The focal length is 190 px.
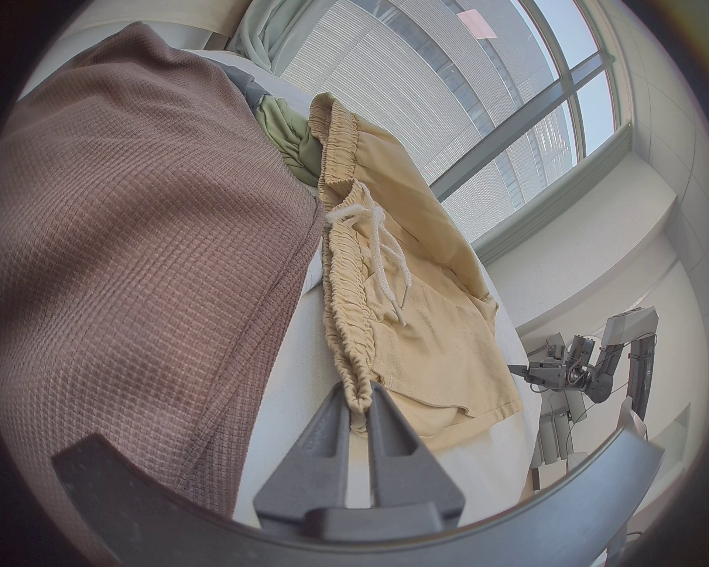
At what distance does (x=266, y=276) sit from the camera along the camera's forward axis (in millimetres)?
70

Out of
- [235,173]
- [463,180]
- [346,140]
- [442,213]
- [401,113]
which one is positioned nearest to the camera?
[235,173]

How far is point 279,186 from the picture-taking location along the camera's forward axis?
90 mm

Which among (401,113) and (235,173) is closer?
(235,173)

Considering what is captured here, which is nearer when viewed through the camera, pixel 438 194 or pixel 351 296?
pixel 351 296

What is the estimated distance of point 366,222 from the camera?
0.16 metres

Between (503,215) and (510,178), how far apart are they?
0.41m

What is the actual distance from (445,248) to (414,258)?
47 mm

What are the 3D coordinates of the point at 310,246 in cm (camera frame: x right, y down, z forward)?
(-2.2, -1.9, 9.5)

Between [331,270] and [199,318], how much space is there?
0.241ft

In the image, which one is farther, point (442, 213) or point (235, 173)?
point (442, 213)

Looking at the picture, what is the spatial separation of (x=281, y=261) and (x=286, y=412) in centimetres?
6.5

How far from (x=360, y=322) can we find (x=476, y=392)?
161 mm

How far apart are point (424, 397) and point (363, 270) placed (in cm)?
9.5

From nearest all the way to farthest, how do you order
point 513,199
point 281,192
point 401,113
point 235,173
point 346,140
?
point 235,173
point 281,192
point 346,140
point 401,113
point 513,199

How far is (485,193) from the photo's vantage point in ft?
4.38

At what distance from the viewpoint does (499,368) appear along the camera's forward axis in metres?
0.20

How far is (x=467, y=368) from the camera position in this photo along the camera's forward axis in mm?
169

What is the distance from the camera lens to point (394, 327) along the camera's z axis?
131 millimetres

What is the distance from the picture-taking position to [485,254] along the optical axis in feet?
5.73

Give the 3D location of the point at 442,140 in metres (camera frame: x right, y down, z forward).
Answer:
(0.626, -1.006, 1.067)

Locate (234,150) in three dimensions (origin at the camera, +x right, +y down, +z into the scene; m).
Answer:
(-0.062, -0.070, 0.077)

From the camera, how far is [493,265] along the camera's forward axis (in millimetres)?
1843
